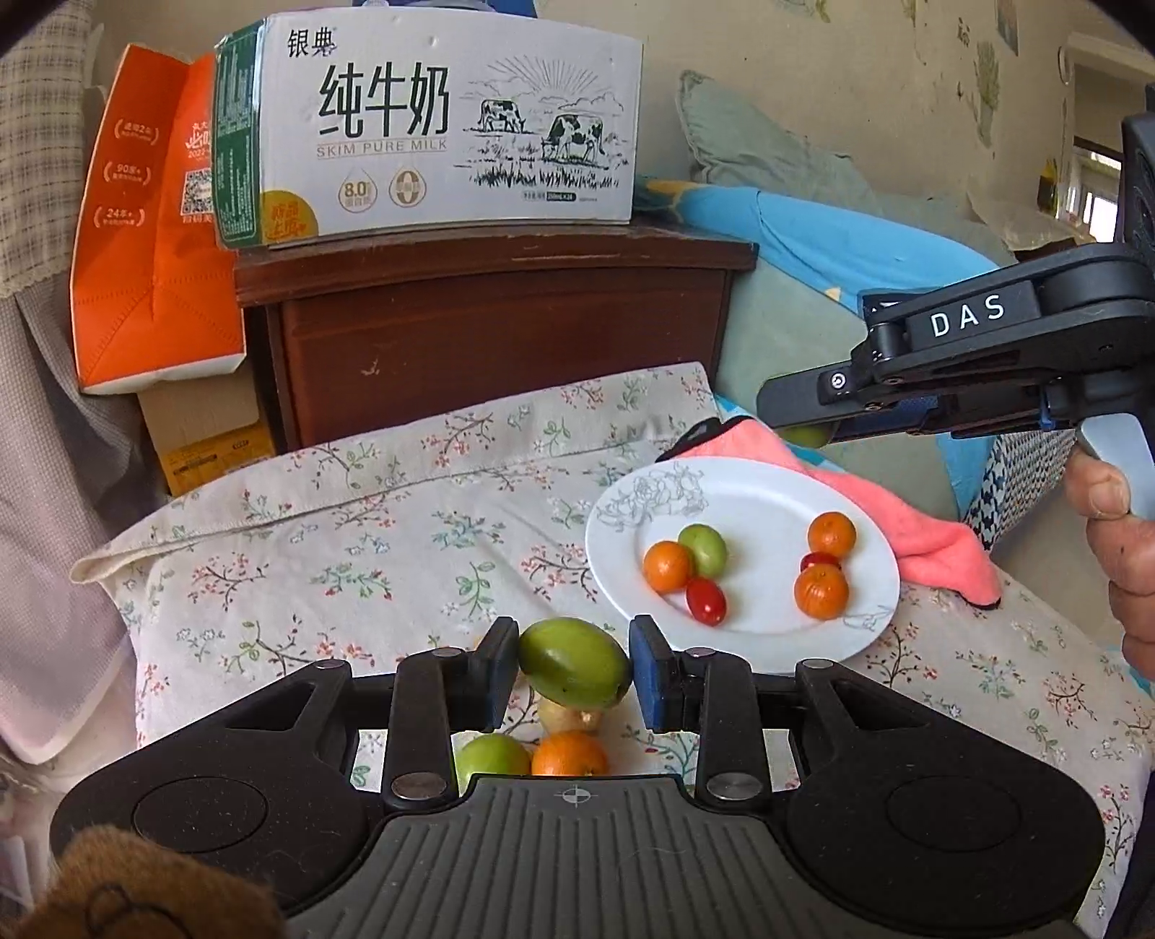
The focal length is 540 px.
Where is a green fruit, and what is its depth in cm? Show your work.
Pixel: (571, 663)
Edge pixels: (574, 618), (574, 708)
Apparent size = 708 - 618 = 90 px
Physical size: about 2.4 cm
Depth = focal length * physical size / apparent size = 540 * 2.4 / 90 = 14.4 cm
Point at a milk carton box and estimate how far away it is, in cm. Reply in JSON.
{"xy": [351, 118], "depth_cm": 30.7}
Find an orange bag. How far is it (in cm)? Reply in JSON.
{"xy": [154, 301], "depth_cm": 32.5}
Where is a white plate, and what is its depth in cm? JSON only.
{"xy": [759, 506], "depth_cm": 37.4}
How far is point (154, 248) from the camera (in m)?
0.32
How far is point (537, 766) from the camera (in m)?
0.19
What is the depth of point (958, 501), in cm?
39.4
